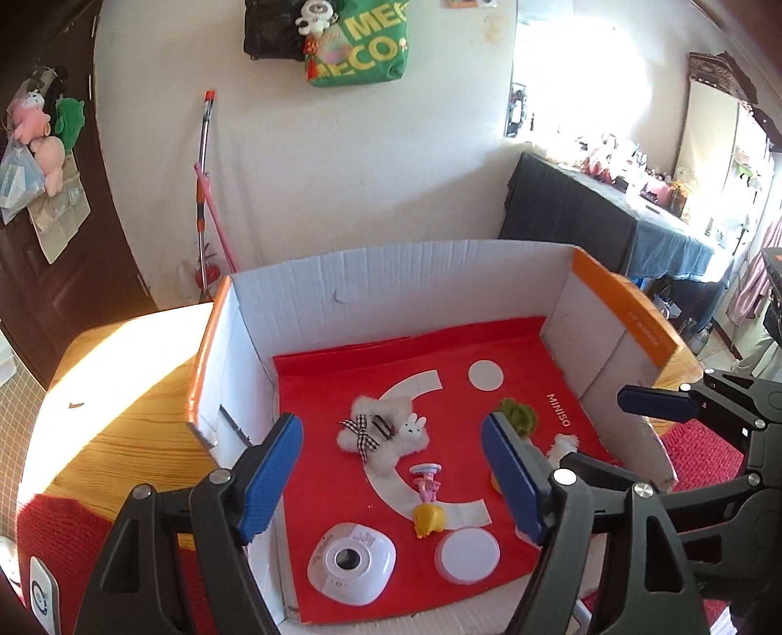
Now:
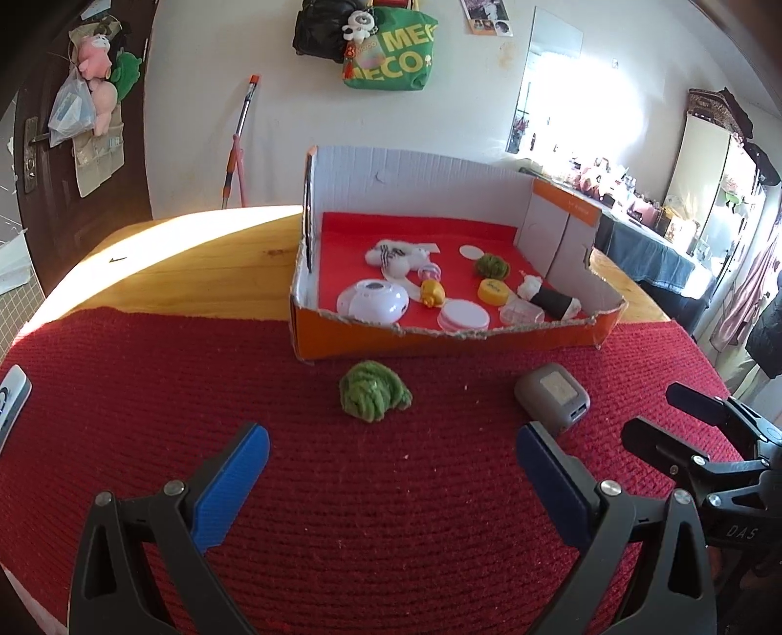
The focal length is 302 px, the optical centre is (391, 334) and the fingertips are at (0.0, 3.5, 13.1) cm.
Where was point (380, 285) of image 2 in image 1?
[356, 557]
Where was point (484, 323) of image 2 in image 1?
[494, 564]
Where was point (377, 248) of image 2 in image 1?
[352, 425]
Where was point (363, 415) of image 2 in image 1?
out of view
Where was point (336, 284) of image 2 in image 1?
[306, 505]
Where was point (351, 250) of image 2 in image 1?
[321, 407]
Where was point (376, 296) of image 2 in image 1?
[351, 586]
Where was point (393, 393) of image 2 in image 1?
out of view
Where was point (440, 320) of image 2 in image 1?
[437, 562]
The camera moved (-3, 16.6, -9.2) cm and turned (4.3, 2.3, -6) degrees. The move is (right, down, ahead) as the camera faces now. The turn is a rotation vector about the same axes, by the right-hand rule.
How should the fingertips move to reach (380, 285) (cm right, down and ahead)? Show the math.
Same point in image 1: (356, 557)
Lens distortion: too large to triangulate
Depth ~ 21.8 cm
Right of the camera = (x - centre x) * depth / focal length = (380 - 391) * 21.8 / 302 = -0.8 cm
Down from the camera = (y - centre y) * depth / focal length = (285 - 334) * 21.8 / 302 = -3.5 cm
From the fingertips = (right, down, depth) - fingertips = (-0.8, -3.5, 21.8) - (0.0, 3.5, 13.1) = (-0.8, -7.0, 8.7) cm
Between the fingers? no
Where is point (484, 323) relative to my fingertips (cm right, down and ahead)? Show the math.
Same point in image 1: (494, 564)
Lens distortion: too large to triangulate
Depth ~ 22.3 cm
Right of the camera ~ 7.1 cm
Down from the camera ~ -0.9 cm
From the fingertips = (right, down, depth) - fingertips = (7.1, -0.9, 22.3) - (0.0, 3.5, 13.1) = (7.1, -4.4, 9.2) cm
Between the fingers? no
